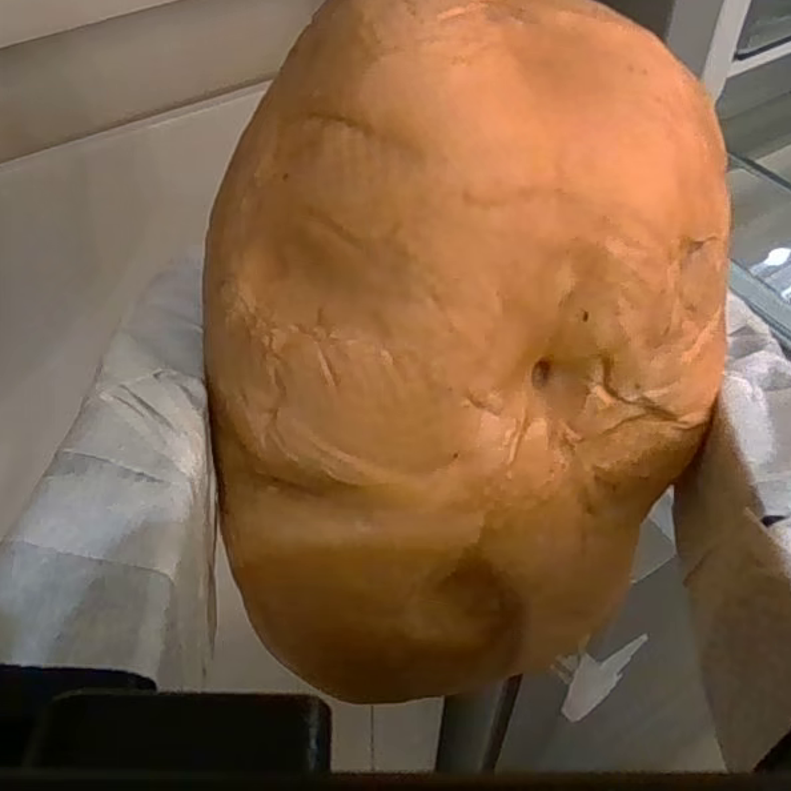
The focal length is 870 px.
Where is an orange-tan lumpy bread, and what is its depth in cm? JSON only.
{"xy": [461, 313], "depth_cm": 9.7}
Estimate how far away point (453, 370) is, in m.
0.099
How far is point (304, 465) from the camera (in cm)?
10.4
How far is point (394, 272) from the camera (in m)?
0.097
